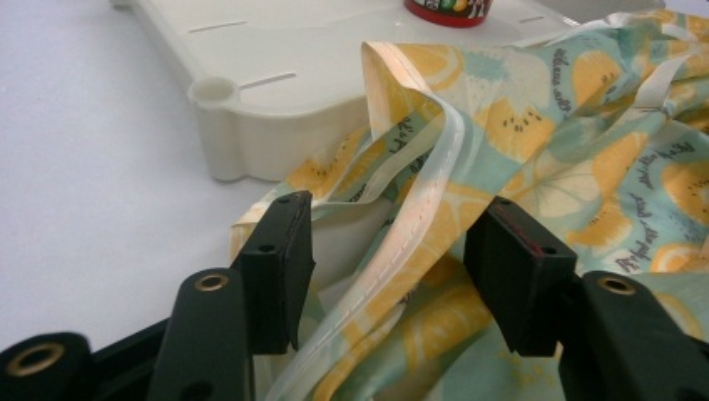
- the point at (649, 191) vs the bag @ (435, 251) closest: bag @ (435, 251)
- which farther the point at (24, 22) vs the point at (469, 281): point at (24, 22)
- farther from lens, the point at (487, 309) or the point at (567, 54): point at (567, 54)
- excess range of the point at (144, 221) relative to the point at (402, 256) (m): 0.047
